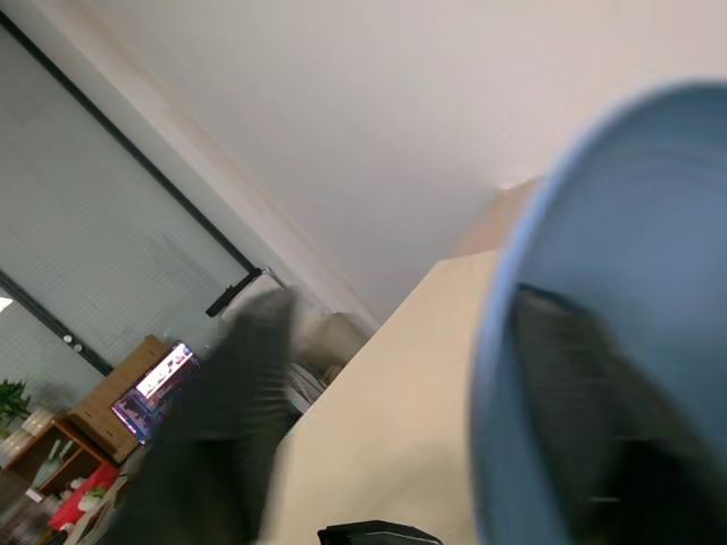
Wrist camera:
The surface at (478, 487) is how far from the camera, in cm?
8 centimetres
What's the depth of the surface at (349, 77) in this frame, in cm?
86 centimetres
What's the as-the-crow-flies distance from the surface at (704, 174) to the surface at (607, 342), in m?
0.08 metres
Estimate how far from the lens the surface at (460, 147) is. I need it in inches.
32 inches
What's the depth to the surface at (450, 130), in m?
0.81 metres
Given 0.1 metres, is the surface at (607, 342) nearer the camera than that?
yes
